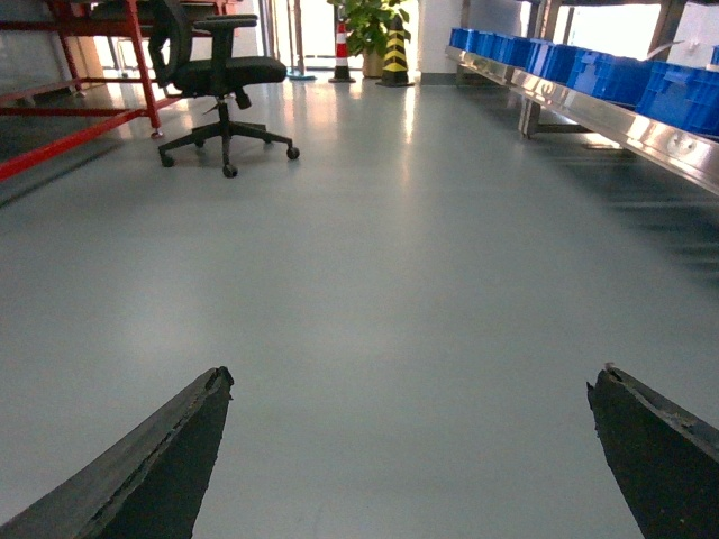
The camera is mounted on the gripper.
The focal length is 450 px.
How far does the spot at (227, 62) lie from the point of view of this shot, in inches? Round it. 79
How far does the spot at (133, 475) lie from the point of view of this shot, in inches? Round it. 3
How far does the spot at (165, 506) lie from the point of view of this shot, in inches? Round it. 3
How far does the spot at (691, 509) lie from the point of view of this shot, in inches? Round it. 3
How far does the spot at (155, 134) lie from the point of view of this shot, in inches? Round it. 102
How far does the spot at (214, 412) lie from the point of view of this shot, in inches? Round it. 4
